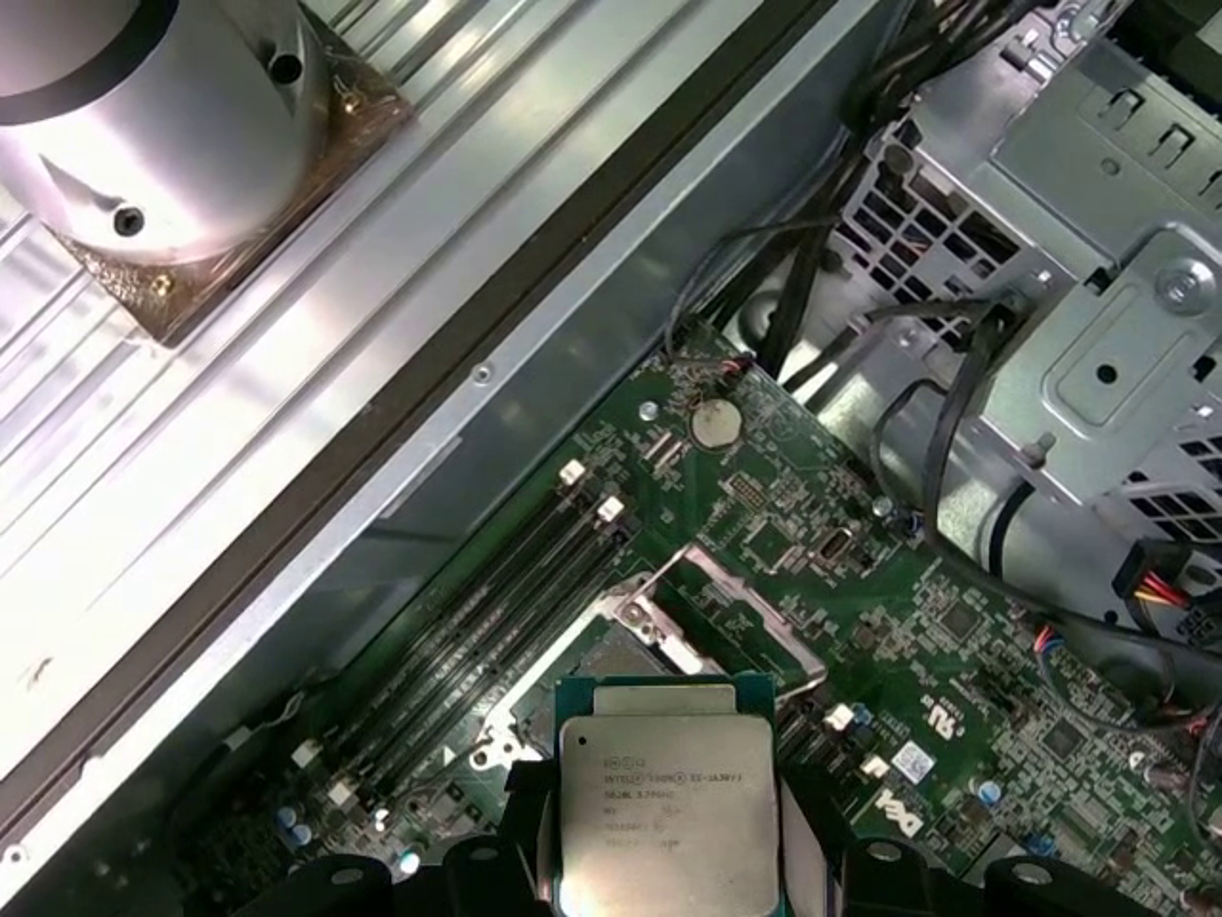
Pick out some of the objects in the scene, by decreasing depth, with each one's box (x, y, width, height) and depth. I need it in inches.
- silver metal computer case: [0, 0, 1222, 906]; 13.0 in
- black cable: [804, 300, 176, 113]; 12.7 in
- black cable: [783, 300, 198, 94]; 12.6 in
- black cable: [987, 480, 48, 99]; 12.0 in
- green computer motherboard: [187, 331, 1033, 582]; 12.0 in
- black memory slot: [336, 491, 243, 266]; 11.9 in
- black memory slot: [376, 535, 243, 264]; 11.8 in
- black cable: [663, 216, 173, 145]; 11.7 in
- black cable: [869, 378, 78, 132]; 11.2 in
- black cable: [1037, 650, 166, 86]; 11.2 in
- black cable: [162, 674, 172, 163]; 10.9 in
- black cable: [1125, 598, 34, 38]; 10.9 in

